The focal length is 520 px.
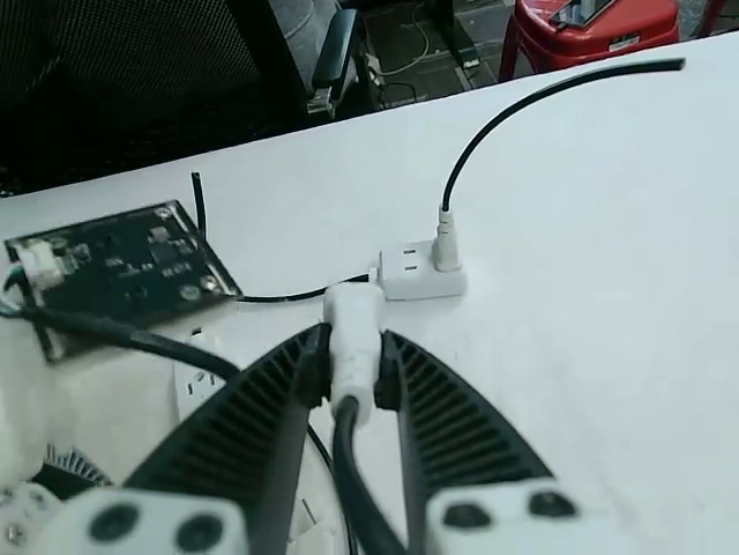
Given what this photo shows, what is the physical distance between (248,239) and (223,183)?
0.07 m

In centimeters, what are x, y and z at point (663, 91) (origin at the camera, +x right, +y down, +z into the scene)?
(20.8, -12.4, 36.6)

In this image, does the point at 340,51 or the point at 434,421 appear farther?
the point at 340,51

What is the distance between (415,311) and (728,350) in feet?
0.50

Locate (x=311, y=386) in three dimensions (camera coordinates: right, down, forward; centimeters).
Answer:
(-1.2, 2.6, 11.9)

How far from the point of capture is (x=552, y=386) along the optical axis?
0.25 meters

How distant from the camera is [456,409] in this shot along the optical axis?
0.328 ft

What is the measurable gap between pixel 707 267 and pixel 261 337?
0.803ft

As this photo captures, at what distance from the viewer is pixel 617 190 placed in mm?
320

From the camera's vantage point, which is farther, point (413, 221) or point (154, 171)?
point (154, 171)

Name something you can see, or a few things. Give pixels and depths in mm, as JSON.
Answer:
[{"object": "red stool", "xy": [594, 28], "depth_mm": 861}, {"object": "white plug", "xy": [349, 310], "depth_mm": 137}]

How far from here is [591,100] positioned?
0.38m

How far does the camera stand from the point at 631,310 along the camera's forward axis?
270 millimetres

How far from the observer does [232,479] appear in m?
0.08

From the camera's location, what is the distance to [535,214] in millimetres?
322

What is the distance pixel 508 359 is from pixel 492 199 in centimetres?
11.4

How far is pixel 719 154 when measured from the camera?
1.053ft

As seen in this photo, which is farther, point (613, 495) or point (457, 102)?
point (457, 102)
